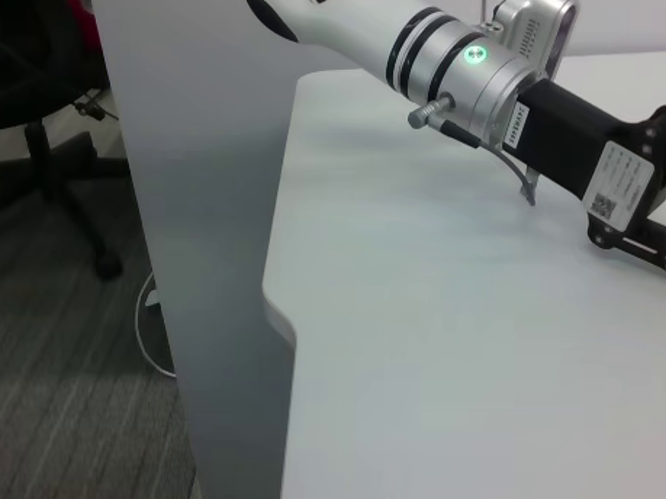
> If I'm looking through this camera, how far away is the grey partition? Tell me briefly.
1005 mm from the camera.
